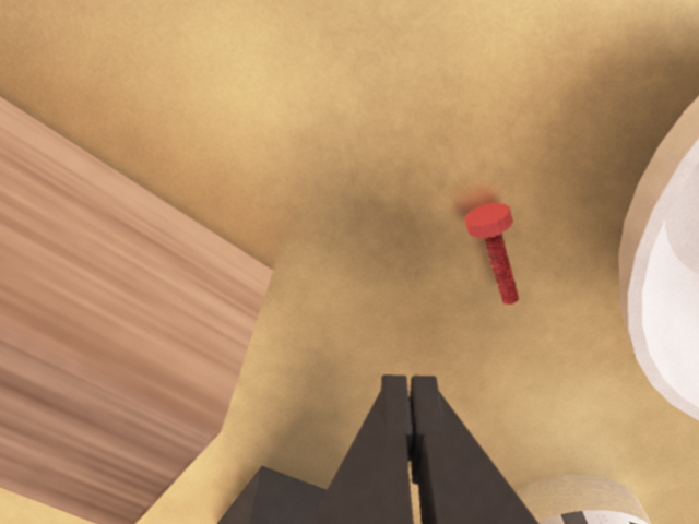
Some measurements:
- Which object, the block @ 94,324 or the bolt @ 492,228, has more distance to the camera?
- The bolt.
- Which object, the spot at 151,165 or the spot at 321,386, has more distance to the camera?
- The spot at 321,386.
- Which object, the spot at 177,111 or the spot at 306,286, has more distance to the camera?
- The spot at 306,286.
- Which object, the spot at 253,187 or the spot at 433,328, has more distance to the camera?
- The spot at 433,328.
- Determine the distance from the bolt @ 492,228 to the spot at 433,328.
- 4.3 centimetres.
